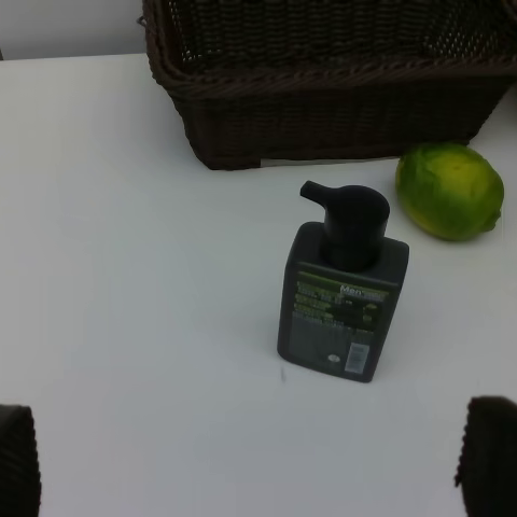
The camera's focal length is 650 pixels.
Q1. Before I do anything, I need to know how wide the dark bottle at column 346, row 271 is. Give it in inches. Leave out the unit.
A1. 2.4

